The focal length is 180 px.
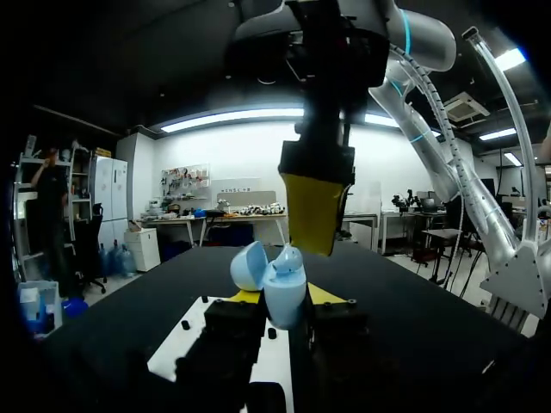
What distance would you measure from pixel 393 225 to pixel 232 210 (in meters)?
3.086

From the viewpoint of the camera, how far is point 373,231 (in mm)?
2407

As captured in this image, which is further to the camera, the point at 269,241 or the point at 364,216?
the point at 269,241

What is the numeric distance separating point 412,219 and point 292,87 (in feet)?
11.476

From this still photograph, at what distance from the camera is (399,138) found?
10.366 ft

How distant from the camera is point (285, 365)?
0.472 feet

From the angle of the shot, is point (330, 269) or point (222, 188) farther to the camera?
point (222, 188)

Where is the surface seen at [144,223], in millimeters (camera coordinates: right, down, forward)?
(-2631, 119, 2552)

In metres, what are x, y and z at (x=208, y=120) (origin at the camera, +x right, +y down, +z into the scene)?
(-1.362, -1.659, 2.579)

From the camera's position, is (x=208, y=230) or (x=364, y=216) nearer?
(x=364, y=216)

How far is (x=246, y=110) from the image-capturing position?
2.502 m

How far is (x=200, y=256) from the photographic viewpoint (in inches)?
22.33

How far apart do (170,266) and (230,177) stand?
288.2 centimetres

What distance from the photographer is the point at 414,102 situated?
8.256ft

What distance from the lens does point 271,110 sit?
2563 millimetres

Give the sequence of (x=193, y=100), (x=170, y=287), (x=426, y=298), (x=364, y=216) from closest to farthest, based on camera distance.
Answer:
(x=426, y=298)
(x=170, y=287)
(x=364, y=216)
(x=193, y=100)

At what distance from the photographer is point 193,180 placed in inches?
120.20

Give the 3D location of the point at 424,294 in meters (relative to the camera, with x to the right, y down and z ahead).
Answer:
(0.256, 0.147, 0.249)

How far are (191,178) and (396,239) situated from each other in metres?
4.224

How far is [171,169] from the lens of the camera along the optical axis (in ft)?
10.008

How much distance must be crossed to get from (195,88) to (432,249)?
5.038 metres

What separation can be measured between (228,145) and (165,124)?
1.475 m

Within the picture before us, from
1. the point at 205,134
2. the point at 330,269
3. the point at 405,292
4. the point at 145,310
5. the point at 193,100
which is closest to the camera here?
the point at 145,310
